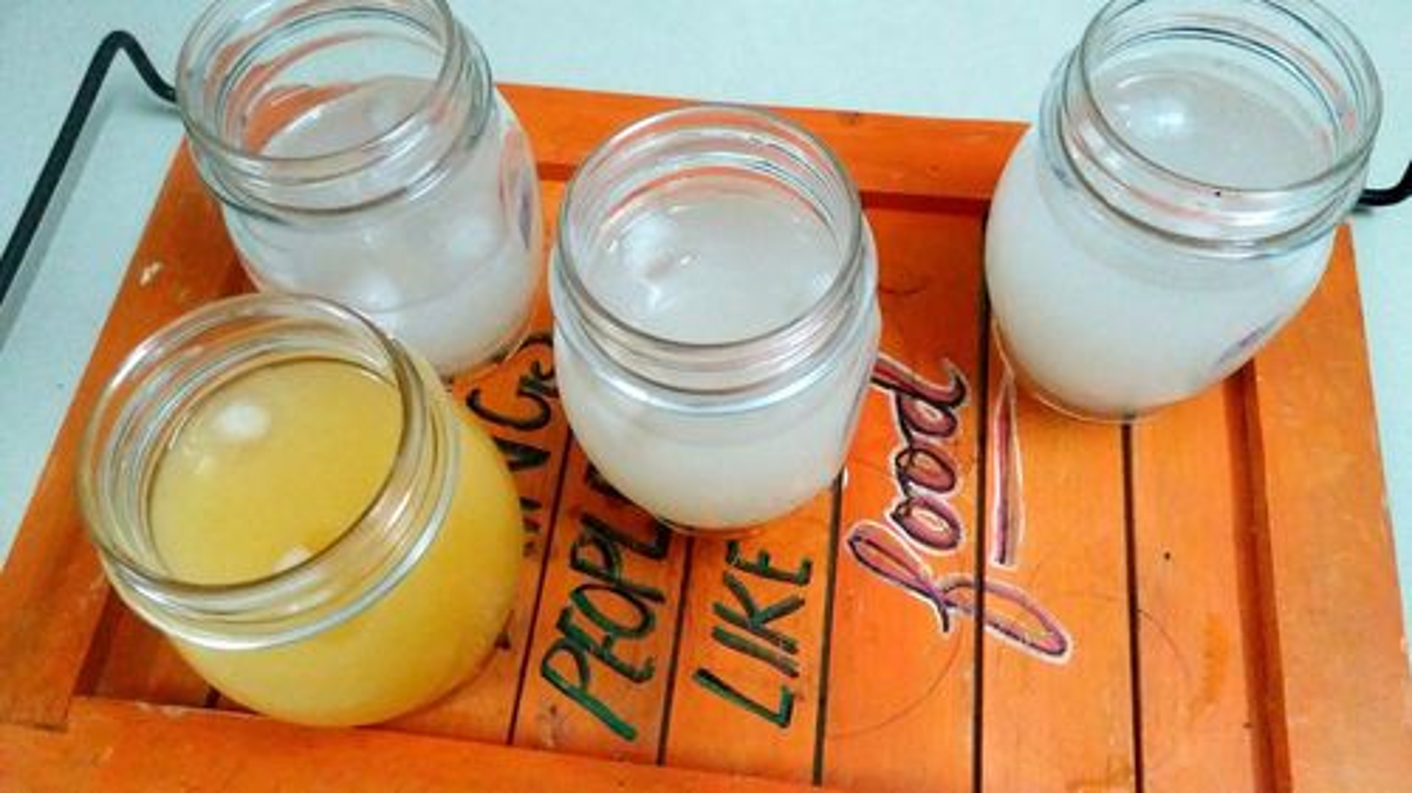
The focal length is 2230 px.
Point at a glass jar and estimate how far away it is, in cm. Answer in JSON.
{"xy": [300, 512], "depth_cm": 51.6}
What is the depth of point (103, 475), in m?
0.505
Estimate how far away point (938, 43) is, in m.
0.787
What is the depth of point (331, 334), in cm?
52.3
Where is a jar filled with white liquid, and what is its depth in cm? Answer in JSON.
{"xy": [715, 311], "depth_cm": 55.2}
